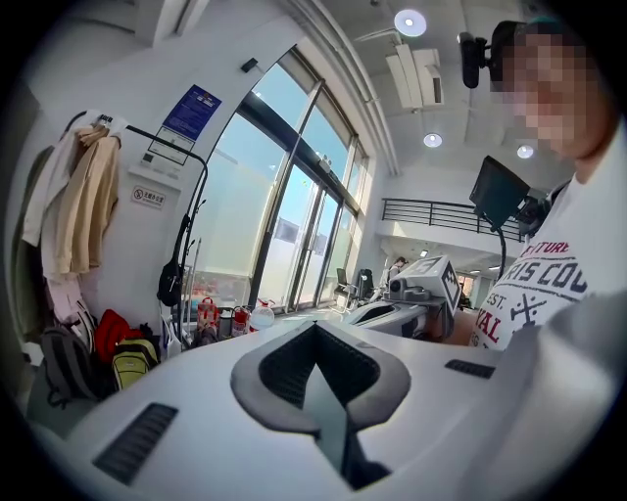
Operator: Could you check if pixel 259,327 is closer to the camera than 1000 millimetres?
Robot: No
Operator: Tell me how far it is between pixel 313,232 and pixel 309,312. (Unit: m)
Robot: Approximately 1.477 metres
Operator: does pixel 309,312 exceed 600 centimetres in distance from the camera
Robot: No
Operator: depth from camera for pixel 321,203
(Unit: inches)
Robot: Approximately 81.7 inches
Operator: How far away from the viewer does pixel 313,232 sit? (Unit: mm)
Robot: Approximately 2138 millimetres
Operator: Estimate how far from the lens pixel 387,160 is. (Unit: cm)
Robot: Approximately 322.4 centimetres
